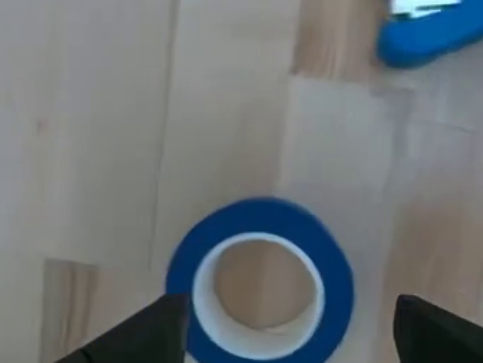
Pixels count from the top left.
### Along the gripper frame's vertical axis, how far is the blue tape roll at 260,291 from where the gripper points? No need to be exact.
down: 1 in

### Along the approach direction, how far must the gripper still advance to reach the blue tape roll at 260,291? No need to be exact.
2 in

